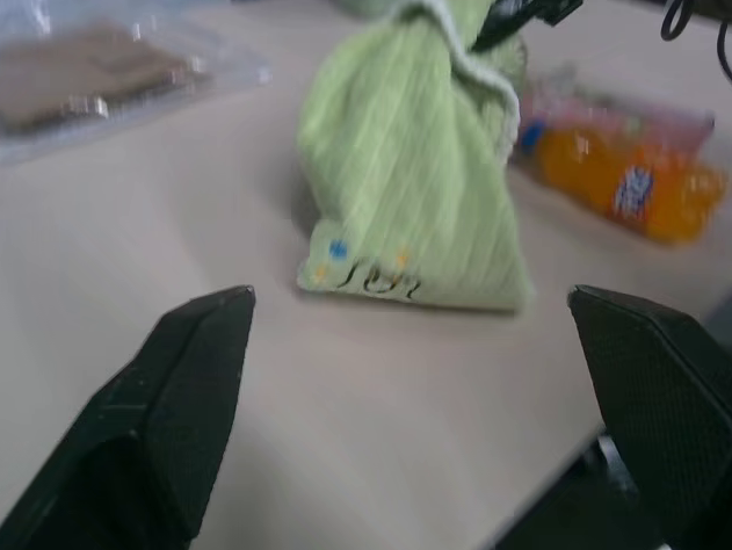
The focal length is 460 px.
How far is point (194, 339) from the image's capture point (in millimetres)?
71

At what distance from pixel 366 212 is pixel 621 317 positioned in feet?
0.572

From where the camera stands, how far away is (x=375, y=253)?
24.9 cm

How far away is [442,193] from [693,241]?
21.2cm

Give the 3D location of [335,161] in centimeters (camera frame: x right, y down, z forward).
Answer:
(-1.6, -6.1, 24.6)

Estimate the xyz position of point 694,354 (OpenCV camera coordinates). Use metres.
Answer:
(0.048, 0.012, 0.066)

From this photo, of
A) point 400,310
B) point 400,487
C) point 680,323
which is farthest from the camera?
point 400,310

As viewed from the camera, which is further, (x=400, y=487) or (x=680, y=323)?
(x=400, y=487)

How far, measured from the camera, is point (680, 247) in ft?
1.047

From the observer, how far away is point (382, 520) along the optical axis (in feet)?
0.610

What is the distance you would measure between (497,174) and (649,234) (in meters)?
0.157

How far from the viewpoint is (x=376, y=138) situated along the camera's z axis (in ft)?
0.790

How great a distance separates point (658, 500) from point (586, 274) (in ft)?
0.815

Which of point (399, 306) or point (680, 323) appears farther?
point (399, 306)

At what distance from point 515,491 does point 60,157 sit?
0.385 meters

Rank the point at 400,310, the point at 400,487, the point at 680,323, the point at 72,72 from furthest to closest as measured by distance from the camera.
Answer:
the point at 72,72 → the point at 400,310 → the point at 400,487 → the point at 680,323

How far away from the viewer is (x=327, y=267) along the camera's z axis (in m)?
0.247

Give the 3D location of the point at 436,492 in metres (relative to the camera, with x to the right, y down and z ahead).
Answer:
(0.031, 0.094, 0.196)

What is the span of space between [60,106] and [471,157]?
0.347 meters

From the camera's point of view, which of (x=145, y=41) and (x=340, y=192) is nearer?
(x=340, y=192)

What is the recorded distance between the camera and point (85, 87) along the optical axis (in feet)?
1.290

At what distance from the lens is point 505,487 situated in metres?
0.200

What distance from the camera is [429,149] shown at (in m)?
0.240
